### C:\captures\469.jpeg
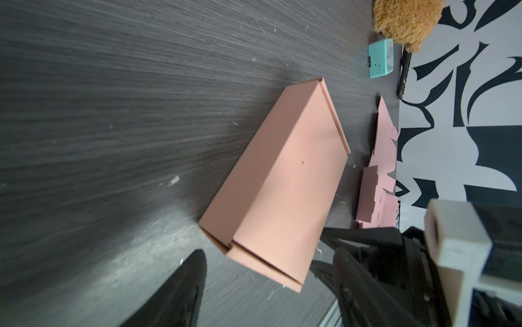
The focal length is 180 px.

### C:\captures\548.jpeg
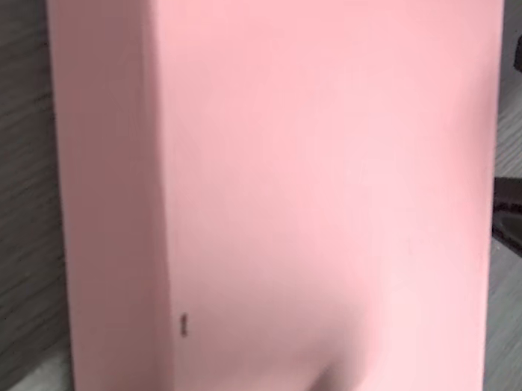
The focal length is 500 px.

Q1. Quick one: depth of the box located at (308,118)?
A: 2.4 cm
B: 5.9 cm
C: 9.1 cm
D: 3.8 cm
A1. C: 9.1 cm

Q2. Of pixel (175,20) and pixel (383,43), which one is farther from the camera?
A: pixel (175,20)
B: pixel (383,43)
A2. B: pixel (383,43)

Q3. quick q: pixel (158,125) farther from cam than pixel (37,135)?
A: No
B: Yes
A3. A: No

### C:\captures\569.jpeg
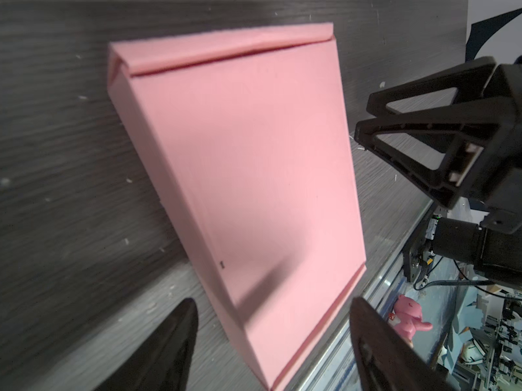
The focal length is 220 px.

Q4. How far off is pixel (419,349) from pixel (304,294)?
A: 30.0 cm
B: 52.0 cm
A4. B: 52.0 cm

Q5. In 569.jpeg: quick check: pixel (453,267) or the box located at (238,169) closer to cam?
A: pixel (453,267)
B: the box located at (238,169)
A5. B: the box located at (238,169)

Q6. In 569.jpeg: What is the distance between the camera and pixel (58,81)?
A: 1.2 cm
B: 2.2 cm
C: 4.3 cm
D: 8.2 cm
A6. D: 8.2 cm

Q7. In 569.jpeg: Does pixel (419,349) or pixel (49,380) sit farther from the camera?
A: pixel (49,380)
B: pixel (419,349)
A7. B: pixel (419,349)

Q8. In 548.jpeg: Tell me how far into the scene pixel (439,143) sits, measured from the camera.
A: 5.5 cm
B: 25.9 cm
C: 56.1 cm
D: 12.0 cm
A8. D: 12.0 cm

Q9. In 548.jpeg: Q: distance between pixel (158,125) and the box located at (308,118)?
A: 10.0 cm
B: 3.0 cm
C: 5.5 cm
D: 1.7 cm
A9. B: 3.0 cm

